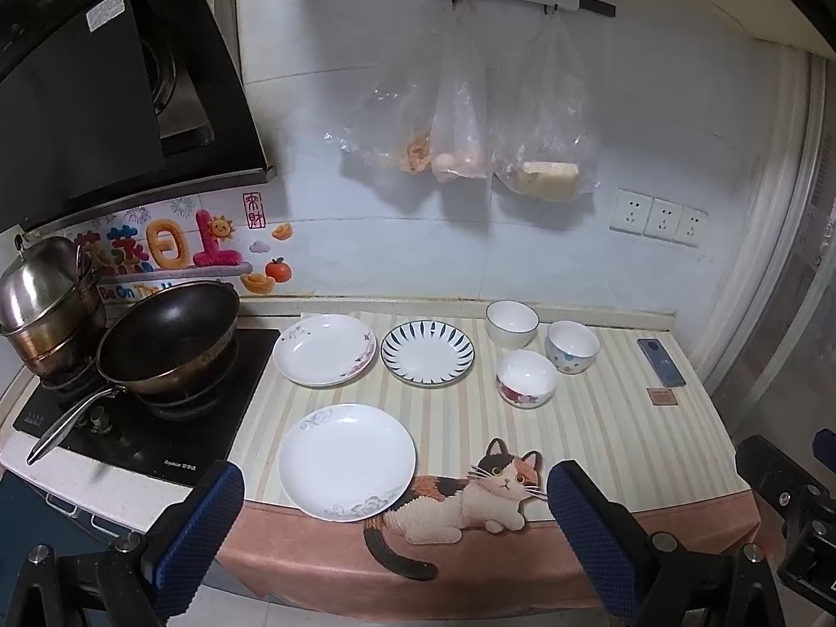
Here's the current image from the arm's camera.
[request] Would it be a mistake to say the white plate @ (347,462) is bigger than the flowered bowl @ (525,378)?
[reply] no
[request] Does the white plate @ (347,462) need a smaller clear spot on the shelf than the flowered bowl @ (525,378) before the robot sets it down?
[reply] no
